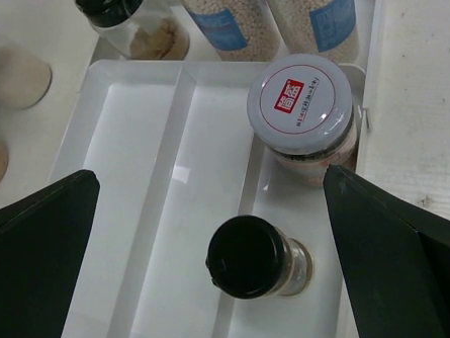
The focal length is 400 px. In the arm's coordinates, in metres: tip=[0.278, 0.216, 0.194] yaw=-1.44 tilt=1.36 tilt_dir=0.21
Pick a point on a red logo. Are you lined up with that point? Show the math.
Red logo: pixel (292, 90)
Spot straight below the gripper: (261, 217)
Error right in the picture: about 0.022 m
Error up in the picture: about 0.074 m
Picture right, in the arm's axes = (cos(yaw), sin(yaw)) = (cos(-1.44), sin(-1.44)) = (0.130, -0.991)
Picture up, in the arm's axes = (-sin(yaw), cos(yaw)) = (0.991, 0.130)
Move = error right * picture right + error up * picture up = 0.022 * (0.130, -0.991) + 0.074 * (0.991, 0.130) = (0.076, -0.012) m
Target = tip + move = (0.278, 0.216) + (0.076, -0.012) = (0.354, 0.204) m
Distance to move = sqrt(0.076^2 + (-0.012)^2) = 0.077 m
Lined up (within 0.02 m)? 0.077 >= 0.02, so no
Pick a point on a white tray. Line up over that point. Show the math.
White tray: pixel (162, 131)
Spot straight below the gripper: (261, 217)
Error right in the picture: about -0.106 m
Error up in the picture: about 0.104 m
Picture right, in the arm's axes = (cos(yaw), sin(yaw)) = (cos(-1.44), sin(-1.44)) = (0.130, -0.991)
Picture up, in the arm's axes = (-sin(yaw), cos(yaw)) = (0.991, 0.130)
Move = error right * picture right + error up * picture up = -0.106 * (0.130, -0.991) + 0.104 * (0.991, 0.130) = (0.089, 0.119) m
Target = tip + move = (0.278, 0.216) + (0.089, 0.119) = (0.367, 0.335) m
Distance to move = sqrt(0.089^2 + 0.119^2) = 0.149 m
Lined up already (within 0.02 m)? 0.149 >= 0.02, so no
